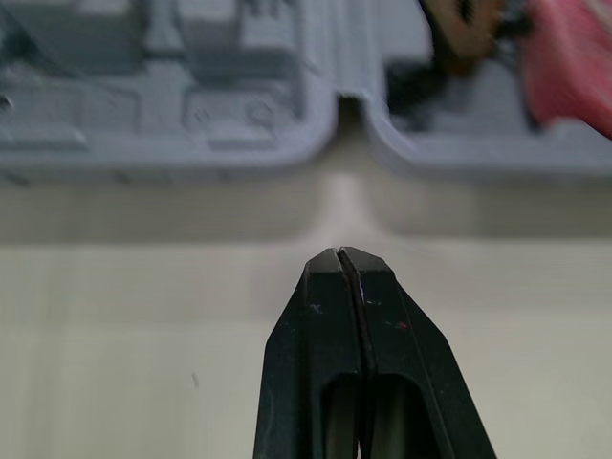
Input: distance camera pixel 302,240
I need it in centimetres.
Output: 10.4 centimetres
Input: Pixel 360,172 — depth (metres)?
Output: 0.107 metres
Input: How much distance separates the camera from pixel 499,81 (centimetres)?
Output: 11.5 centimetres
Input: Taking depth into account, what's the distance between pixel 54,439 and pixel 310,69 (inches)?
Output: 4.4 inches
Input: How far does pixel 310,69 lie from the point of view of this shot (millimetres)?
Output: 99 millimetres
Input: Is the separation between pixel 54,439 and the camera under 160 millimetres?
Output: yep
